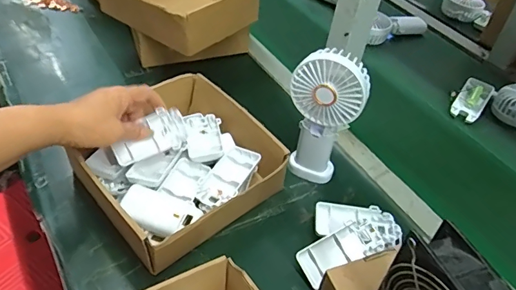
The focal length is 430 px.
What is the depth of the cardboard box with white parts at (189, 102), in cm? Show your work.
Opposite edges: (107, 217), (250, 113)
Real size ~ 22.6 cm
Apparent size = sqrt((250 - 107)**2 + (217 - 113)**2) = 177 px
Distance from the camera = focal length * real size / apparent size = 430 * 22.6 / 177 = 54.9 cm
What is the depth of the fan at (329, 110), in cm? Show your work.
Opposite edges: (349, 53), (293, 174)
Real size ~ 16.6 cm
Apparent size = sqrt((349 - 293)**2 + (174 - 53)**2) = 133 px
Distance from the camera = focal length * real size / apparent size = 430 * 16.6 / 133 = 53.7 cm
